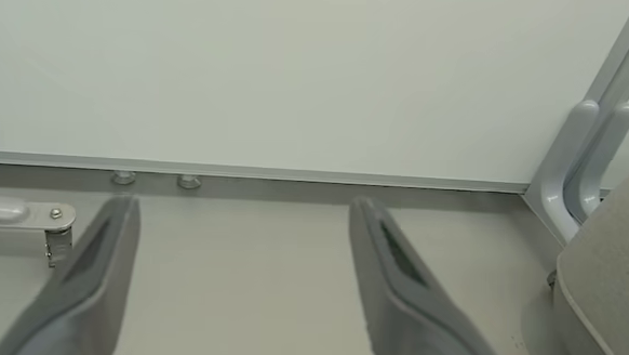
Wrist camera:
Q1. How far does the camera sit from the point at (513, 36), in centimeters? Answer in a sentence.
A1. Looking through the camera, the point at (513, 36) is about 74.6 centimeters away.

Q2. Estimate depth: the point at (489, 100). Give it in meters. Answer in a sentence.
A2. Seen from the camera, the point at (489, 100) lies at a depth of 0.800 meters.

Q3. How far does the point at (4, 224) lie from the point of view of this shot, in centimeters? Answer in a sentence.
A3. From the lens, the point at (4, 224) is about 58.7 centimeters away.

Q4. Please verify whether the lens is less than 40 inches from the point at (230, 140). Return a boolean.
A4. true

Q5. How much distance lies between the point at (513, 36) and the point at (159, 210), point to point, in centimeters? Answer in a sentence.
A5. As the crow flies, the point at (513, 36) to the point at (159, 210) is 54.8 centimeters.

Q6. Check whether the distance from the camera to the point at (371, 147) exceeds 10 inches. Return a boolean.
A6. true

